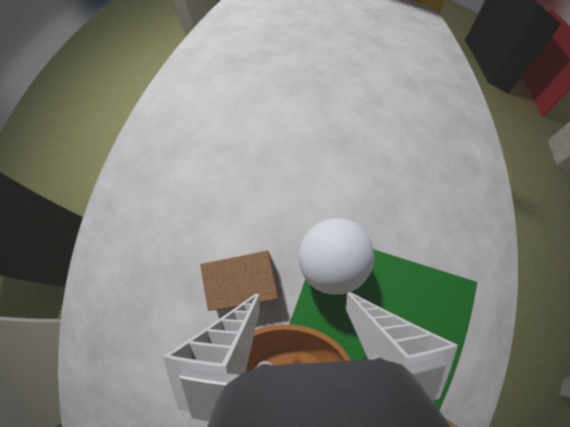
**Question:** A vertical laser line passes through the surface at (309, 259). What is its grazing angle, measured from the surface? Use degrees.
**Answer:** 37

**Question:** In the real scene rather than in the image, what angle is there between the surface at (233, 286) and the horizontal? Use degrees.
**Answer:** 0

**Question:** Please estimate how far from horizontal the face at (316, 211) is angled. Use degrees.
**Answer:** 0

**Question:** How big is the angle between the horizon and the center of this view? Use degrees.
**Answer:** 71

